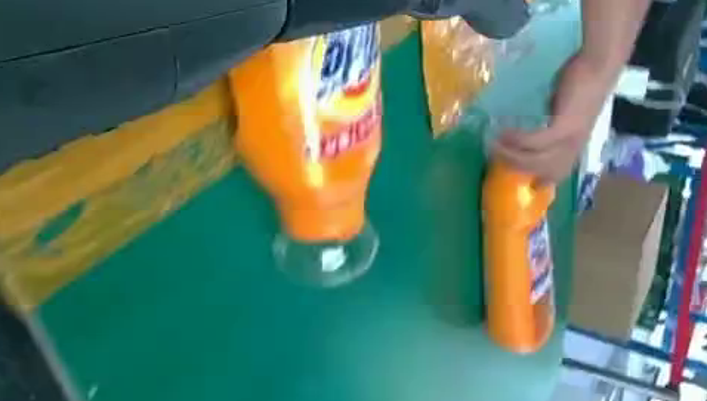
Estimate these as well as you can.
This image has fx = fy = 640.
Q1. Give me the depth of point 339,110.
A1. 33.1 centimetres

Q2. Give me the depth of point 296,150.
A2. 33.3 centimetres

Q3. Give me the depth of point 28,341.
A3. 28.2 centimetres

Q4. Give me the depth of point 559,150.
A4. 60.5 centimetres

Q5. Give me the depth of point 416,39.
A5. 50.3 centimetres

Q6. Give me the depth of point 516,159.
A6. 61.9 centimetres

